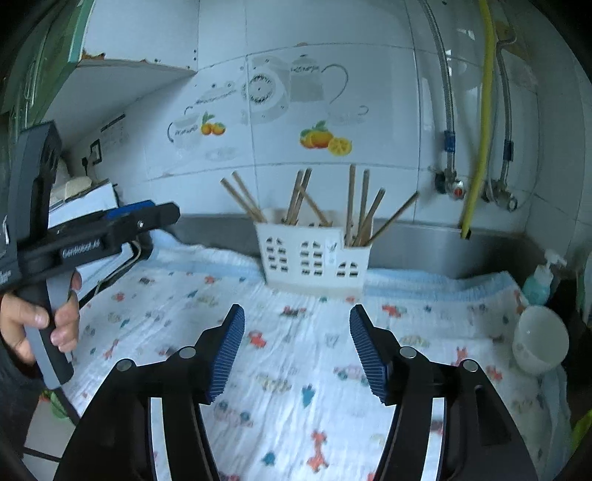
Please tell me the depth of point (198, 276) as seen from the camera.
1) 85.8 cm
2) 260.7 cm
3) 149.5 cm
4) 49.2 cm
4)
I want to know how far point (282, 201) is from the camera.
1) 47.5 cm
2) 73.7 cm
1)
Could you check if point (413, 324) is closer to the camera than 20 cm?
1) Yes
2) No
2)
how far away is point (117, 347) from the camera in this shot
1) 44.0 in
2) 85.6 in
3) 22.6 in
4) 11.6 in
4)
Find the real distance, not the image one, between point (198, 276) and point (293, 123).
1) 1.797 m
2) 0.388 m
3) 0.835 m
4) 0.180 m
2)
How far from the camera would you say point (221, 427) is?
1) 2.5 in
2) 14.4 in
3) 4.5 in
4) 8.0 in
4)
